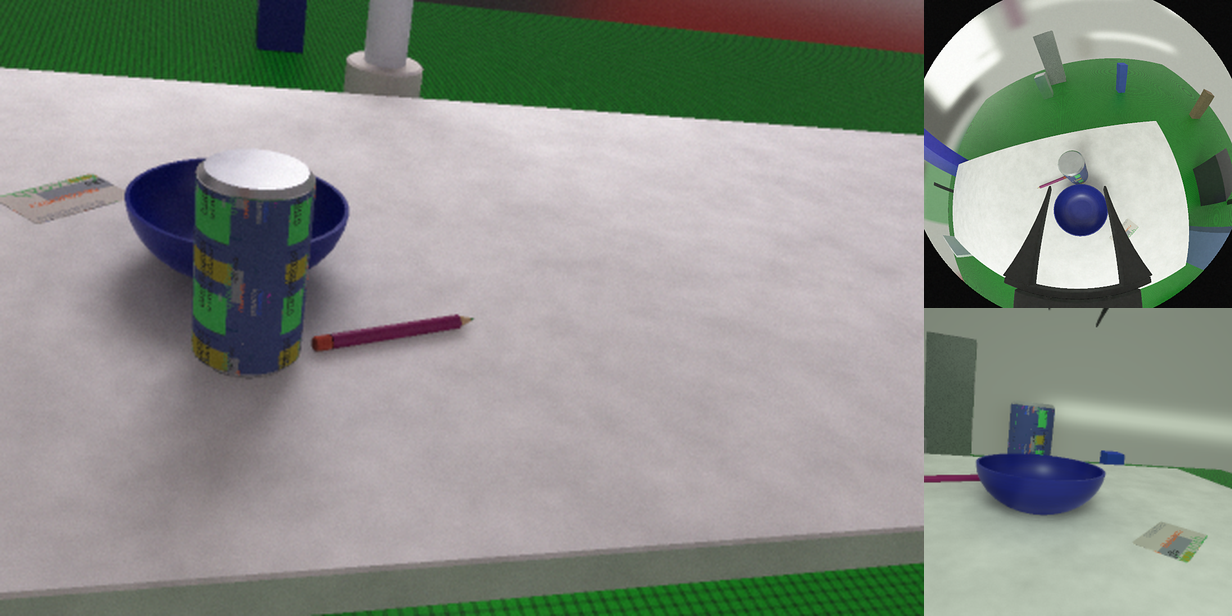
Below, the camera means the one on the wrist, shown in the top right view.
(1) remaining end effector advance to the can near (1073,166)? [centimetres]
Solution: Around 11.6cm
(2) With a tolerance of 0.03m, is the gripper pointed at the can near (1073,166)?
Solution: No
